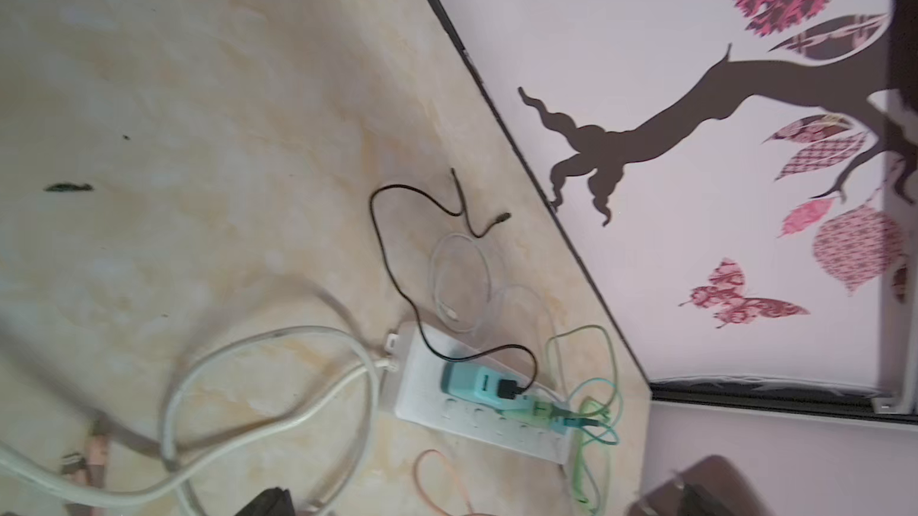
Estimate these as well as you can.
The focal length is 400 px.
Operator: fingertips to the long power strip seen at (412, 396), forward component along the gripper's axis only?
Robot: about 200mm
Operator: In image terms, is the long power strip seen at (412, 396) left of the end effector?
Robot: yes
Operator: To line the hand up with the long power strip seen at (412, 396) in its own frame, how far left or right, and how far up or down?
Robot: left: 54mm; down: 141mm
